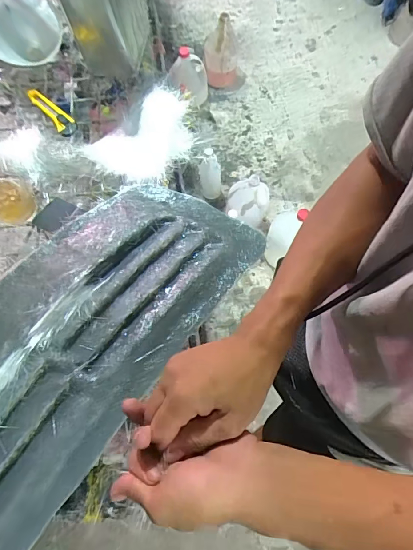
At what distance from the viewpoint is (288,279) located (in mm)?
326

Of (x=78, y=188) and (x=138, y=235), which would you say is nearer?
(x=138, y=235)

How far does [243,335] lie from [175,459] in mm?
118

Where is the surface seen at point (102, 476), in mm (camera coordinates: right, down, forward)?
(-133, 257, 449)

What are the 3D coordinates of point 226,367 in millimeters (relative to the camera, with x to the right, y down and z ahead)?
(17, 77, 296)

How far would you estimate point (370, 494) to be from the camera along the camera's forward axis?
26.7 cm

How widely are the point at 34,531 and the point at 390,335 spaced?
44.6 centimetres

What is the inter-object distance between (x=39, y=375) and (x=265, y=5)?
1.980 meters

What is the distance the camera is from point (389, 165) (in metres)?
0.317

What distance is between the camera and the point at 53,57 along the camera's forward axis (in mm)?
735

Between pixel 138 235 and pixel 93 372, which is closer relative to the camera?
pixel 93 372

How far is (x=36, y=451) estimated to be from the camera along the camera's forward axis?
0.440m

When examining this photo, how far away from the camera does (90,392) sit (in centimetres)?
46.6

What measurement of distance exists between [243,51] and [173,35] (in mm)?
336

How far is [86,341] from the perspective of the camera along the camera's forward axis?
49.0cm

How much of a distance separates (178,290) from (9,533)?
1.167 feet

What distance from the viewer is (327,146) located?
5.044 ft

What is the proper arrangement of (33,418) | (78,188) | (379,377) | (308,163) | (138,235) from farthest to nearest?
1. (308,163)
2. (78,188)
3. (138,235)
4. (33,418)
5. (379,377)

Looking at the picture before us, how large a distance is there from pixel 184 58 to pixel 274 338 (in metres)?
1.406

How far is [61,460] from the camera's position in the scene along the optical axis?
0.437 m

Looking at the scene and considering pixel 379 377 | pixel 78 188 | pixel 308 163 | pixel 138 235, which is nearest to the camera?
pixel 379 377

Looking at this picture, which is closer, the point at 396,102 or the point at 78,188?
the point at 396,102

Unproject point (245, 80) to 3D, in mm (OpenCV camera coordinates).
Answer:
(175, -881, 1607)
